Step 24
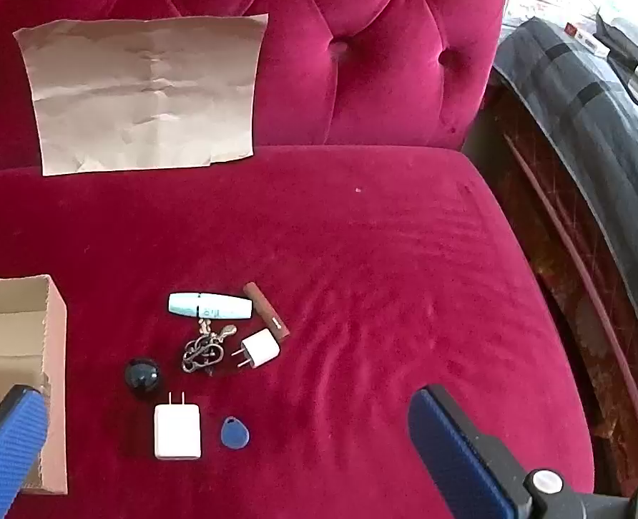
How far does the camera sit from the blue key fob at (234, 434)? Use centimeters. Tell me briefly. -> Maybe 40.1 cm.
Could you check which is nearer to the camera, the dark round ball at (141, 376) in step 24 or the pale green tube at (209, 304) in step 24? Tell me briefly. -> Closer: the dark round ball
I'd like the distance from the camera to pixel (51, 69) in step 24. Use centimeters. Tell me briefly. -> 44.8 cm, roughly.
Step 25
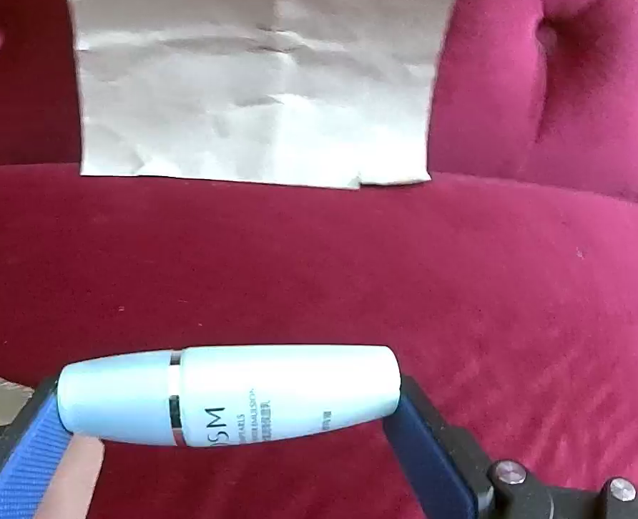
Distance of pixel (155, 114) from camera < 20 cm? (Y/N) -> N
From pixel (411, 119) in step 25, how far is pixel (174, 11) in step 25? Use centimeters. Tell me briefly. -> Around 21.8 cm.
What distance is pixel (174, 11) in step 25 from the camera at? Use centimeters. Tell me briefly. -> Looks like 29.3 cm.
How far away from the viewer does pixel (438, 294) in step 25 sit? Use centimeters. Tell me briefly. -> Its depth is about 30.0 cm.
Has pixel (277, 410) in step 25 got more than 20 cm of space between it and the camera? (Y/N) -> N
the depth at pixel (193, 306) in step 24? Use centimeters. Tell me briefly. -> About 44.7 cm.
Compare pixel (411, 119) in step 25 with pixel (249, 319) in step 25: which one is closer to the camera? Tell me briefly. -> Pixel (249, 319) in step 25.
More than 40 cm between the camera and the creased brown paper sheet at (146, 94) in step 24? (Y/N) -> Y
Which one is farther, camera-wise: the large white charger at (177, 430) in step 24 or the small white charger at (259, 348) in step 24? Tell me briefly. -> The farther one is the small white charger.
